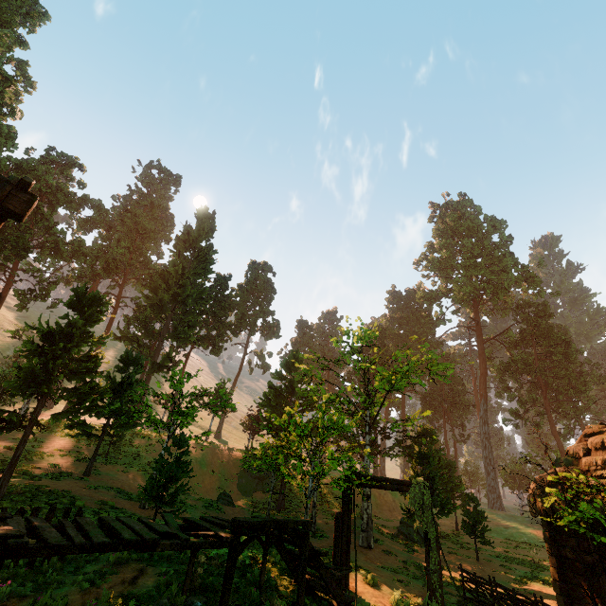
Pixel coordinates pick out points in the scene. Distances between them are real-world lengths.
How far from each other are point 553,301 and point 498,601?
89.2 metres

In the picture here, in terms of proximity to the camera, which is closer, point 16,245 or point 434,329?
point 16,245

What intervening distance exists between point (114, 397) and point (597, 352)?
87346mm

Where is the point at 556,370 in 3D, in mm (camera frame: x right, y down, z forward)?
(34378, 9189, 41125)

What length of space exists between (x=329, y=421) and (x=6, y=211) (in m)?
10.3

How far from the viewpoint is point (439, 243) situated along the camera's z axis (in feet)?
179

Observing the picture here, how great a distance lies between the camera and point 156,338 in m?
40.1

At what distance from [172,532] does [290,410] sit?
17.6 ft

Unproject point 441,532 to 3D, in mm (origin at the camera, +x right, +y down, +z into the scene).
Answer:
(12354, 20449, 26984)

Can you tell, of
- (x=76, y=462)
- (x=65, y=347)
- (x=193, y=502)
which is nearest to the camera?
(x=65, y=347)

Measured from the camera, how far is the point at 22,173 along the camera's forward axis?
30.0m

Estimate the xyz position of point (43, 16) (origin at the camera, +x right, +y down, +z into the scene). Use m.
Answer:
(-40.64, -44.78, 47.38)

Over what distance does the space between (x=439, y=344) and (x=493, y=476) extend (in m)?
21.0

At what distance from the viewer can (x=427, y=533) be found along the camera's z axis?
11.1m

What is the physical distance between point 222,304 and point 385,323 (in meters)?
31.8

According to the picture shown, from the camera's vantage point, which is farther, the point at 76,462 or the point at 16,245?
the point at 16,245

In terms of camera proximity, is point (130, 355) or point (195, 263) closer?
point (130, 355)

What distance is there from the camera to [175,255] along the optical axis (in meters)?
42.3

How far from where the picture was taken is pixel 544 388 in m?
43.2

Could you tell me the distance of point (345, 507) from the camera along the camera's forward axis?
1042cm

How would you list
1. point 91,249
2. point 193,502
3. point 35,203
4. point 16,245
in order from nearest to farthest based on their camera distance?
point 35,203
point 193,502
point 16,245
point 91,249

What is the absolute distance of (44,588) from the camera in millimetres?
7094

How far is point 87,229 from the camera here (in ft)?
146
